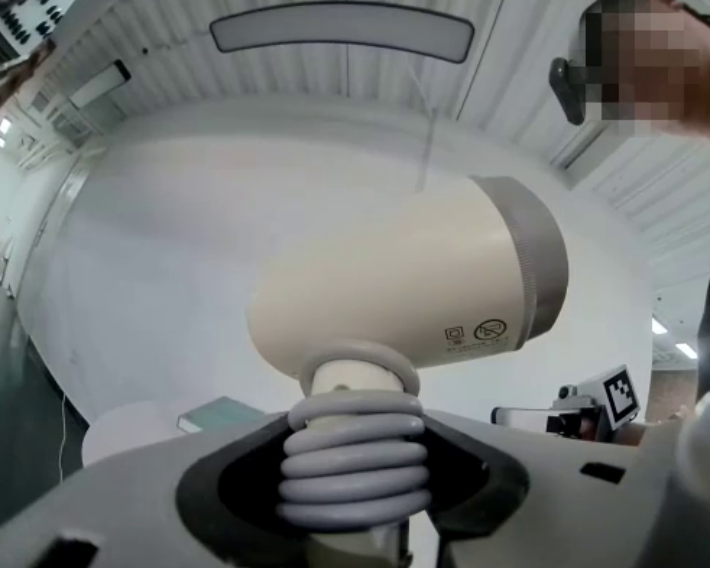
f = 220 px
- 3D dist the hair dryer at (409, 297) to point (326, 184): 42 in
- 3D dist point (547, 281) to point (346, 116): 60 in
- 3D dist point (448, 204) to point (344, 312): 3 in
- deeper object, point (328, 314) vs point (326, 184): Point (326, 184)
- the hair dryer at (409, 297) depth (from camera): 4 in
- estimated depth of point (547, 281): 3 in
